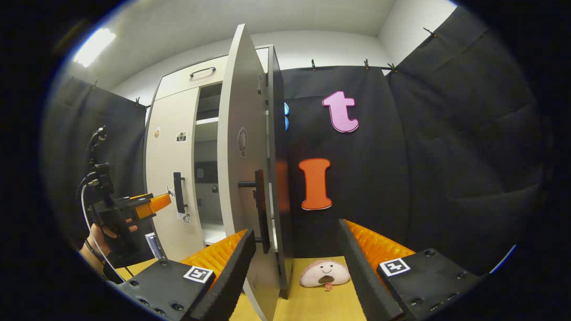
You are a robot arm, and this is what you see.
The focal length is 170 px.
What's the distance to the spot at pixel [185, 175] from the camera position?
(A) 0.28 meters
(B) 0.48 meters
B

Checking: how far is the spot at pixel [422, 179] from my camera right now?
(A) 1.00 meters
(B) 2.13 meters
(C) 1.46 meters
(D) 0.69 meters
D

Tell me the distance from the camera to the spot at pixel [302, 221].
(A) 1.89 meters
(B) 0.92 meters
(C) 0.22 meters
(D) 0.45 meters
B

how far is it the spot at pixel [204, 223] to the spot at pixel [210, 132]
(A) 0.16 meters
(B) 0.10 meters
(C) 0.49 meters
(D) 0.28 meters
C

Would you say the spot at pixel [221, 220] sits under 0.5 meters away from the camera?
(A) No
(B) Yes
A

